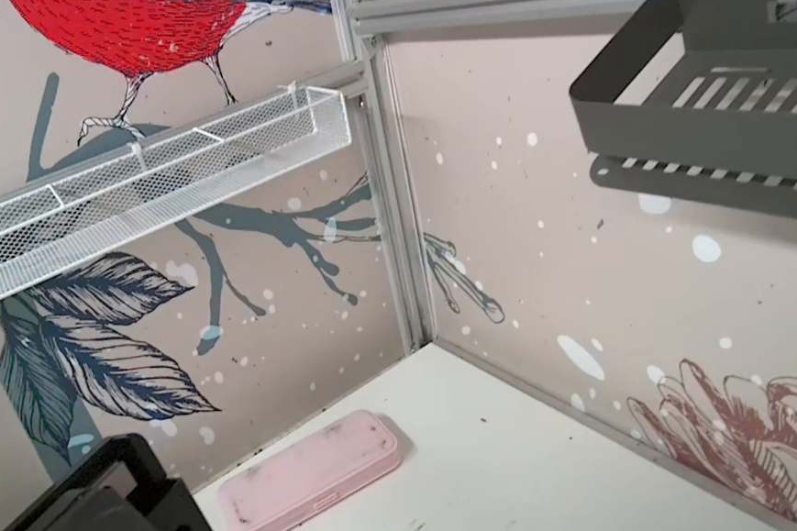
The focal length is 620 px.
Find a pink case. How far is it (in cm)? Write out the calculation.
Location: (327, 465)
Edges: (228, 520), (391, 432)
Apparent span = √((391 − 228)² + (520 − 432)²) = 185 px
Physical span ≈ 20.2 cm
Depth = focal length × physical span / apparent span = 620 × 20.2 / 185 = 67.7 cm
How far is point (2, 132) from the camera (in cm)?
59.9
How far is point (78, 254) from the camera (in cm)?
59.7
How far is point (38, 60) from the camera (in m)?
0.597
